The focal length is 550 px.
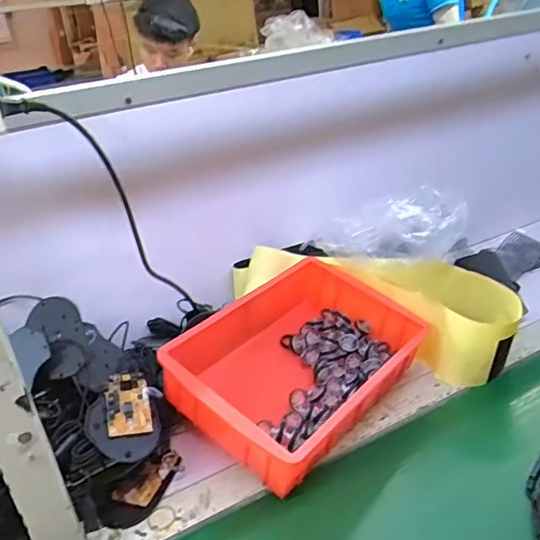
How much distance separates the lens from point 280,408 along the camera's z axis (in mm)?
642

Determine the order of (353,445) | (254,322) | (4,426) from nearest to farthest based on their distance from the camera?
1. (4,426)
2. (353,445)
3. (254,322)

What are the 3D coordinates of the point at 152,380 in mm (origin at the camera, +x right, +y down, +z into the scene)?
(-140, 131, 656)

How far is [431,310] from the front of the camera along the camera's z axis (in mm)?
696

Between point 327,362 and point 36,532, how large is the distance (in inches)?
14.71

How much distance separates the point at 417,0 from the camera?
229.7 cm

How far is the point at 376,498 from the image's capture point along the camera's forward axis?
0.645 m

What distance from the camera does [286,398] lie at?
0.657m

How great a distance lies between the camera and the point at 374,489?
0.648 meters

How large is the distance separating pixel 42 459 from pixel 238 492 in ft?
0.696

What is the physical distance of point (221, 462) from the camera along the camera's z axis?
62.2 cm

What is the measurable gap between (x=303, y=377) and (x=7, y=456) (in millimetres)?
350

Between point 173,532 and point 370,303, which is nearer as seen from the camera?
point 173,532

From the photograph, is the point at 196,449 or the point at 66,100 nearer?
the point at 196,449

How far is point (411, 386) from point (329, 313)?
0.149 metres

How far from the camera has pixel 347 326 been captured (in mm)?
751

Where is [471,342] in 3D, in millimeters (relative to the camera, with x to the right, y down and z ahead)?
(242, 87, 665)

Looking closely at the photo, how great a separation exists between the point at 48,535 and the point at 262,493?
0.211 metres

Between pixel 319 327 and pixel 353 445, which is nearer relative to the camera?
pixel 353 445

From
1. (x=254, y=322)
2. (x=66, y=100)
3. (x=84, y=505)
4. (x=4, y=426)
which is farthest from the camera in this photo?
(x=66, y=100)

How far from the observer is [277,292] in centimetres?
75.1

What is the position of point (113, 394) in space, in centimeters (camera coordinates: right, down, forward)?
(-17.0, 13.5, 59.7)

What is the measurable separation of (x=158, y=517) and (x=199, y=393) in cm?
13.5
